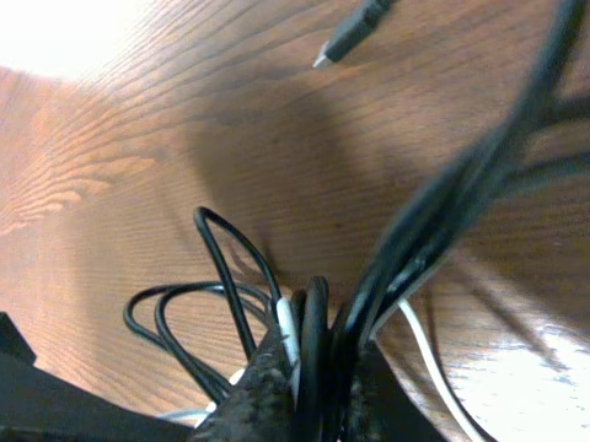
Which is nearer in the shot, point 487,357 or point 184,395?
point 487,357

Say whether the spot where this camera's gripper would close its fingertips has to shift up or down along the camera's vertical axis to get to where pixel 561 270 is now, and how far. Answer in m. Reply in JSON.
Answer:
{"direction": "up", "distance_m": 0.020}

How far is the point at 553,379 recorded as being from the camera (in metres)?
0.113

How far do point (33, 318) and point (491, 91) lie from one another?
576mm

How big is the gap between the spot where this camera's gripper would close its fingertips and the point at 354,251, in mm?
77

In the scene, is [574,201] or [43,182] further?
[43,182]

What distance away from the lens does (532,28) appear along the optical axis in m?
0.119

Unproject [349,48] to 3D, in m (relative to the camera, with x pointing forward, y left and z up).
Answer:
(0.170, -0.024, 0.074)

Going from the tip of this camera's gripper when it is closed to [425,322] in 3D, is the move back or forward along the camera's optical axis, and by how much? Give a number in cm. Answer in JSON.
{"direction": "forward", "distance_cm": 4.7}

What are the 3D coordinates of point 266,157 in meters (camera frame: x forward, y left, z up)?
(0.206, 0.015, 0.033)

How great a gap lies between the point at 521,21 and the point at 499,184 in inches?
2.04

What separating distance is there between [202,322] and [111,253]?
145mm

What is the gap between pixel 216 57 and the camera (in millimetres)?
240

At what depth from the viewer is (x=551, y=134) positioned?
0.115 metres

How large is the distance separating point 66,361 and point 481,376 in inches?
16.72

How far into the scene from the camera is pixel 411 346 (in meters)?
0.146

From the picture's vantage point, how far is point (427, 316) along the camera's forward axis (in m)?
0.142

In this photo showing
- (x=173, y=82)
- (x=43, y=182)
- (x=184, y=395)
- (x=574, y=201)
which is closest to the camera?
(x=574, y=201)

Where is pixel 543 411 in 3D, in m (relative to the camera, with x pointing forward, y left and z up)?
(0.115, -0.074, -0.057)

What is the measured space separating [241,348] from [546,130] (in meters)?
0.173

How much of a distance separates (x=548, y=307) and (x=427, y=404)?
0.056 metres

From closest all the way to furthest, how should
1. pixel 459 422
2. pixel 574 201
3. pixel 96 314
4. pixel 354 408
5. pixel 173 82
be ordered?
pixel 354 408 → pixel 574 201 → pixel 459 422 → pixel 173 82 → pixel 96 314

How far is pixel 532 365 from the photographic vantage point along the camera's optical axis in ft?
0.385

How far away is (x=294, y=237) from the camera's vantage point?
19.0 cm

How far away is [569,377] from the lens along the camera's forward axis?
11.1 centimetres

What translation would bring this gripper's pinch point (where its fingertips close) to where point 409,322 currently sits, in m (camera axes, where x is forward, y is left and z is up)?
(0.052, -0.040, -0.003)

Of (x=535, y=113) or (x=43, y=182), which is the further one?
(x=43, y=182)
